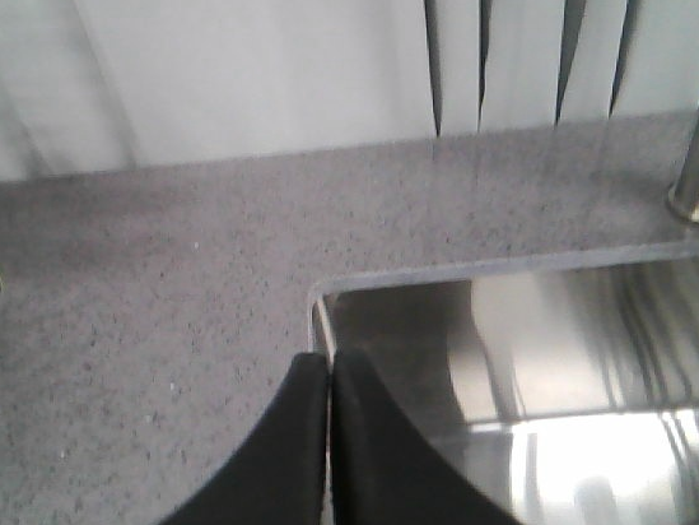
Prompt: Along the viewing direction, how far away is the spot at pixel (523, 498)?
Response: 49.9 centimeters.

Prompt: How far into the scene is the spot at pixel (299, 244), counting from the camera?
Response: 48.5 centimeters.

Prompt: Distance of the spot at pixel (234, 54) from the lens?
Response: 52.7 centimeters.

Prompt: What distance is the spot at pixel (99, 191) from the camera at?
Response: 55.9 centimeters.

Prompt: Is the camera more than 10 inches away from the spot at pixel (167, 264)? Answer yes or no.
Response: Yes.

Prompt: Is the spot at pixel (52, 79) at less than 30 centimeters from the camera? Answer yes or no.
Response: No.

